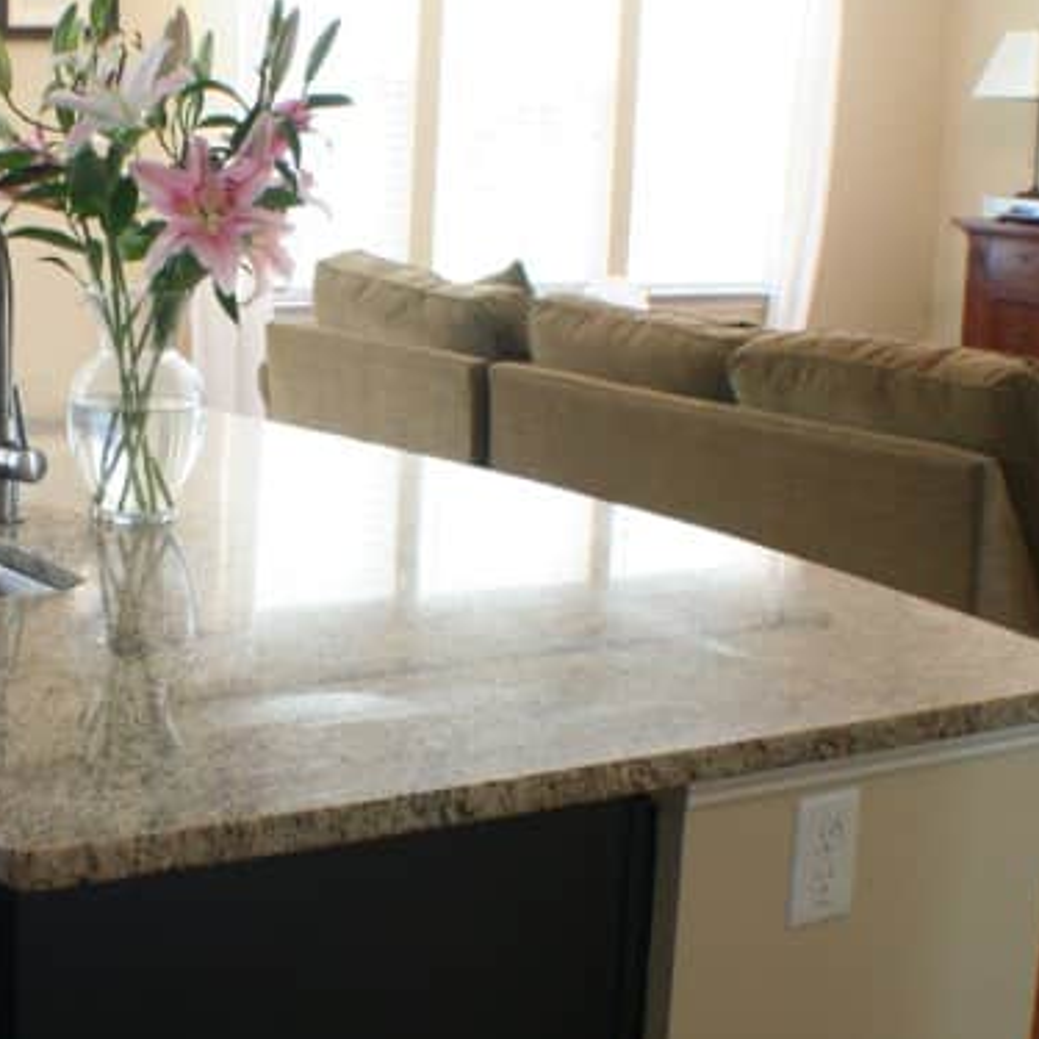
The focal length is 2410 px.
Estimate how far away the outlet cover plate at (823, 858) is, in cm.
224.6
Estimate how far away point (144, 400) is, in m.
2.896
